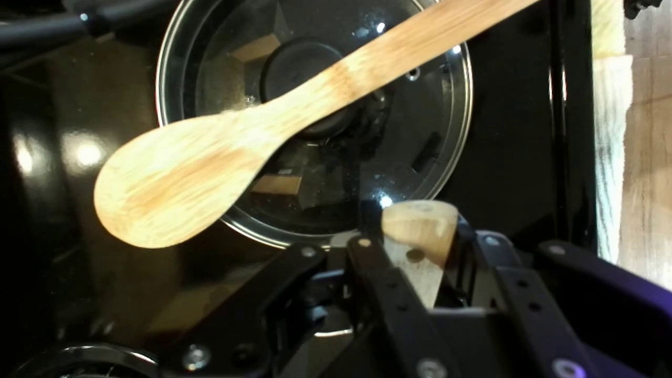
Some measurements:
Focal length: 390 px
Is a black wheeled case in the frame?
No.
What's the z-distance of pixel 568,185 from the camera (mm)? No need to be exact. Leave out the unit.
288
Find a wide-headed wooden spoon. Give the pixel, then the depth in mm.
173,178, 207 mm
